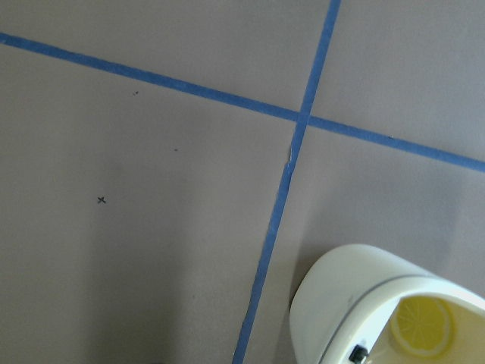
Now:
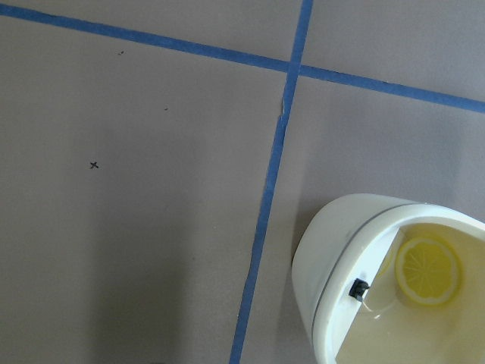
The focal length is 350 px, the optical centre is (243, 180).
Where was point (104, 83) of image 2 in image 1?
[118, 121]
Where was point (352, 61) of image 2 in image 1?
[359, 114]
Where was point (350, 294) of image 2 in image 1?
[350, 359]
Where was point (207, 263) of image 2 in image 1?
[207, 302]
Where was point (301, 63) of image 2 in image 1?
[311, 114]
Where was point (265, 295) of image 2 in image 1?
[262, 336]
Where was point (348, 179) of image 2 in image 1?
[349, 227]
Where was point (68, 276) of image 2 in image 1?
[69, 307]
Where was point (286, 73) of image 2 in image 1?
[295, 123]
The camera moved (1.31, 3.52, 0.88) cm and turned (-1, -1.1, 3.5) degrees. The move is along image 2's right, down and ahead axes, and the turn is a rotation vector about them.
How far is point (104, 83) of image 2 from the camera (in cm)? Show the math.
Same point in image 1: (118, 121)
Lens distortion: small
Without the rotation = (118, 121) rotated by (1, 1.1, -3.5) degrees = (122, 123)
Parallax in y = 123 - 83 = 40 px
Pixels from centre = 123 - 180 = -57 px
Depth = (focal length · move down - pixels from centre · move ahead) / parallax = (350 · 3.52 - (-57) · 0.88) / 40 = (1232 - (-50.16)) / 40 = 1282.16 / 40 = 32.1 cm
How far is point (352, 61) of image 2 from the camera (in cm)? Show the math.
Same point in image 1: (359, 114)
Lens distortion: small
Without the rotation = (359, 114) rotated by (1, 1.1, -3.5) degrees = (362, 100)
Parallax in y = 100 - 61 = 39 px
Pixels from centre = 100 - 180 = -80 px
Depth = (focal length · move down - pixels from centre · move ahead) / parallax = (350 · 3.52 - (-80) · 0.88) / 39 = (1232 - (-70.4)) / 39 = 1302.4 / 39 = 33.4 cm
